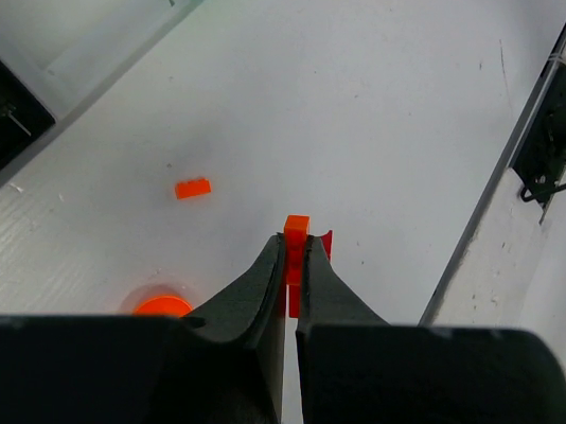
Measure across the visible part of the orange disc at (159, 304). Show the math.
Physical size ≈ 3.2 cm
Edge pixels: (141, 304), (191, 306)
Size in the image = √((191 - 141)² + (306 - 304)²) = 50 px
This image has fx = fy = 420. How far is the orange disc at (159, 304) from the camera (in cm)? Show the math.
Distance from the camera = focal length · physical size / size in the image = 420 · 3.2 / 50 = 26.9 cm
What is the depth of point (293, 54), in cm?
35.7
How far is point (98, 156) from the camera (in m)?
0.27
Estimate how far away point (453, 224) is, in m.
0.45
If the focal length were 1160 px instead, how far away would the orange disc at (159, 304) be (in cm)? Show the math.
Distance from the camera = focal length · physical size / size in the image = 1160 · 3.2 / 50 = 74.2 cm
